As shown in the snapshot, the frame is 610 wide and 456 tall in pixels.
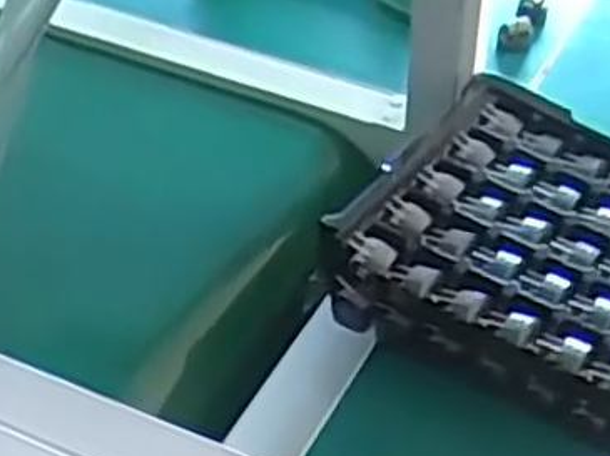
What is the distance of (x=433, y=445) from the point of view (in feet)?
2.091

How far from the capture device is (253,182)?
0.894 meters

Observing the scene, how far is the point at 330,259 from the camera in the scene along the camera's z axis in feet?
2.050

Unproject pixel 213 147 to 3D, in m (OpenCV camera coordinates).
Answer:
(-0.075, -0.066, 0.886)

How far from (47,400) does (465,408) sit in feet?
0.792

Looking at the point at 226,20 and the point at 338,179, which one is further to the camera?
the point at 226,20

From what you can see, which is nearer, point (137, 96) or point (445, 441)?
point (445, 441)

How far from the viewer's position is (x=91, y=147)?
3.068ft

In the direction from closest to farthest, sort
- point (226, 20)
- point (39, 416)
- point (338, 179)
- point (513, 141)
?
point (39, 416), point (513, 141), point (338, 179), point (226, 20)

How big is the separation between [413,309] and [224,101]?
0.320 meters

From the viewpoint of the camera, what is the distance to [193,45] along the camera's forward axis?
88.9 centimetres

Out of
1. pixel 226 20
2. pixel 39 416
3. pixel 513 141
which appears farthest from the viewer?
pixel 226 20

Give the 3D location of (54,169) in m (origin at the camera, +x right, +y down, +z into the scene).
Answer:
(-0.218, -0.050, 0.958)

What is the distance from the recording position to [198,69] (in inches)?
34.53

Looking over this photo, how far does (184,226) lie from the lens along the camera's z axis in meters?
0.951

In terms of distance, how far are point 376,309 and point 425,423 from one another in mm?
78

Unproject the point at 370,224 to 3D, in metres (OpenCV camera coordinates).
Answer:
(0.040, -0.002, 0.638)

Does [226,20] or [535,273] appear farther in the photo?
[226,20]

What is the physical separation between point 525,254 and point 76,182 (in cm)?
48.0

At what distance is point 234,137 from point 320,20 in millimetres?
138

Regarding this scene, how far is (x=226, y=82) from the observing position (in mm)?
861

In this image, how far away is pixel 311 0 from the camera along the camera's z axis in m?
0.926

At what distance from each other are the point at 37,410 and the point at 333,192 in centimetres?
33.9
